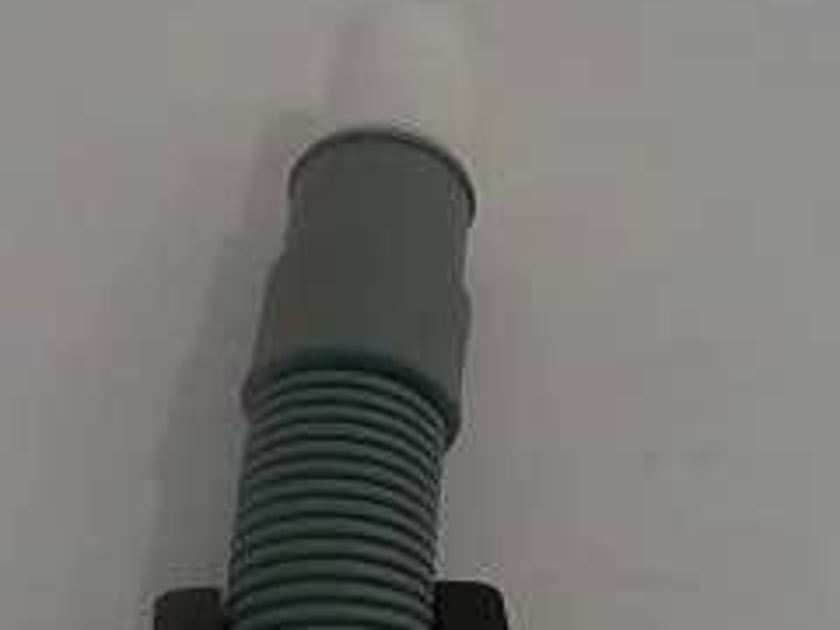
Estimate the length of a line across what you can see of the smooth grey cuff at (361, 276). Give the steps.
True size ≈ 2.3 cm
Opposite edges: (279, 258), (470, 301)
Size in pixels = √((470 − 279)² + (301 − 258)²) = 196 px
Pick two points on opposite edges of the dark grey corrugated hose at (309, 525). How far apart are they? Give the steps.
True size ≈ 2.2 cm
Opposite edges: (234, 524), (437, 529)
Size in pixels = √((437 − 234)² + (529 − 524)²) = 203 px
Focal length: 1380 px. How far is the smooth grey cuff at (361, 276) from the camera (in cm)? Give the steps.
Distance from the camera = focal length × true size / size in pixels = 1380 × 2.3 / 196 = 16.2 cm
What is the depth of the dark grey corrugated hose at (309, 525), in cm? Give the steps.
Distance from the camera = focal length × true size / size in pixels = 1380 × 2.2 / 203 = 15.0 cm
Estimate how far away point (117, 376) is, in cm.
17.6
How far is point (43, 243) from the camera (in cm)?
18.5
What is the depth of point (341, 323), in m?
0.156
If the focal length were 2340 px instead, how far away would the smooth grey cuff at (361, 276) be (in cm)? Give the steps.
Distance from the camera = focal length × true size / size in pixels = 2340 × 2.3 / 196 = 27.5 cm
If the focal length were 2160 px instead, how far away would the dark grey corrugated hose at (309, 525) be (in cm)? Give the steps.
Distance from the camera = focal length × true size / size in pixels = 2160 × 2.2 / 203 = 23.4 cm
